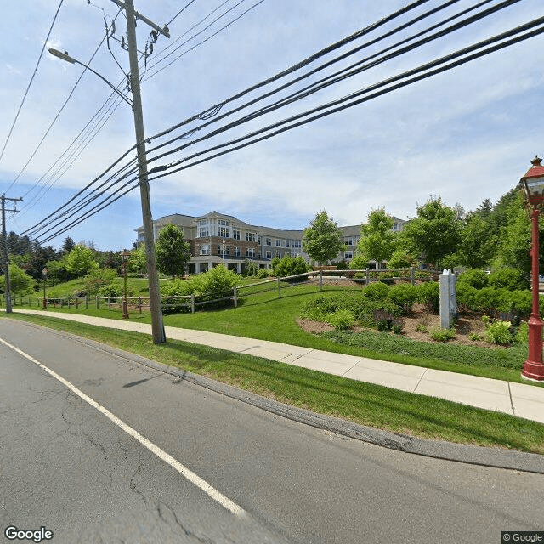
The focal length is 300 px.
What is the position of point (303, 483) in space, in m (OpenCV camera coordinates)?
(0.33, 2.22, 3.19)

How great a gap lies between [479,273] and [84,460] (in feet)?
42.1

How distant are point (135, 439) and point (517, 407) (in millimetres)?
5724

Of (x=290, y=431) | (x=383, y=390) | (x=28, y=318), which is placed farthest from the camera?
(x=28, y=318)

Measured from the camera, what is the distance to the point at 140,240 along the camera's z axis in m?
63.4

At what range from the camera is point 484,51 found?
13.7 feet

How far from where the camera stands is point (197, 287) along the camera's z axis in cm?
1734

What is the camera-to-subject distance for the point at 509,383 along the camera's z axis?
5.66 metres

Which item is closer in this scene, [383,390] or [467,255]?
[383,390]

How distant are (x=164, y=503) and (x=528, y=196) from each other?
8007 mm

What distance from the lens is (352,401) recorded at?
5.04 meters

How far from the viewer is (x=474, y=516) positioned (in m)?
2.69

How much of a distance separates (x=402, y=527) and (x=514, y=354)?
6344mm

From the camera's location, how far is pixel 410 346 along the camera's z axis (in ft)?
26.6

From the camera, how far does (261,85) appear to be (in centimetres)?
595

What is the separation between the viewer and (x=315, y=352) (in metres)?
8.25

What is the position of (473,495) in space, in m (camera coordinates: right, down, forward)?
(1.97, 2.19, 2.97)

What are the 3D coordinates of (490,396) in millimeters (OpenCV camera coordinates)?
(3703, 2115, 5145)

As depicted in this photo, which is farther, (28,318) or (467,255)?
(467,255)

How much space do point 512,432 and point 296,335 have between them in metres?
6.46

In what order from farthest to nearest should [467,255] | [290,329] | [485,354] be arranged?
[467,255] > [290,329] > [485,354]

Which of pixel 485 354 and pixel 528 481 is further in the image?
pixel 485 354

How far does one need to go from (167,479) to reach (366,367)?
4.87 metres
